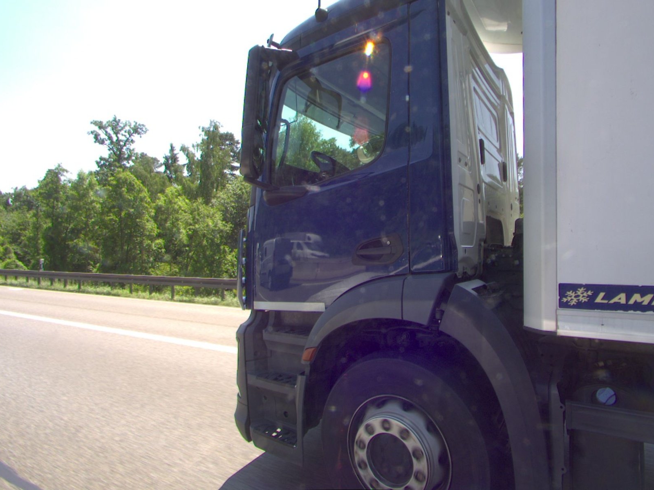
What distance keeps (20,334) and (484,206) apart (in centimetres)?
920

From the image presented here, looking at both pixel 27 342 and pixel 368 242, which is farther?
pixel 27 342

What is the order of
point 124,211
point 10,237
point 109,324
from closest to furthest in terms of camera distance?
1. point 109,324
2. point 124,211
3. point 10,237

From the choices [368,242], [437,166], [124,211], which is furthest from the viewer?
[124,211]

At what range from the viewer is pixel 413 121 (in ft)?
6.88

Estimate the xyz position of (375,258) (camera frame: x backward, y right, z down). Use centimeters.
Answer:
(-211, 26, 7)

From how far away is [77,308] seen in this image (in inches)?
471

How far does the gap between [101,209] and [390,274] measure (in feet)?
135

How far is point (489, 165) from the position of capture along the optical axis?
2.05 m

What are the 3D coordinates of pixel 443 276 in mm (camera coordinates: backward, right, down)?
(-1947, 579, 150)

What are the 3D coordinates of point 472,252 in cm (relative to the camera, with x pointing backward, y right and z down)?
(-188, 70, 4)

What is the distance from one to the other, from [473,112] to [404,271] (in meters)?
0.81

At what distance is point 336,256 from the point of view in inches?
90.4

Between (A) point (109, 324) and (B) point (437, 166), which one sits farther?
(A) point (109, 324)

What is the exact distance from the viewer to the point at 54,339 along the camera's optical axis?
24.4 feet

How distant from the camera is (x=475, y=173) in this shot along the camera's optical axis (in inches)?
74.0

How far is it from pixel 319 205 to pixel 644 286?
159 cm

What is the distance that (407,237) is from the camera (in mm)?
2058

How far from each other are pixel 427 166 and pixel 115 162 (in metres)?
59.6

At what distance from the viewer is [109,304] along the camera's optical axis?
12.7m

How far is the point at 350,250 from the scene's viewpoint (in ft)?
7.35

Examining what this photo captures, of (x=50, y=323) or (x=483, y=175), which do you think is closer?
(x=483, y=175)

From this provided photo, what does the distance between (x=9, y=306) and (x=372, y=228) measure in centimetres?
1403
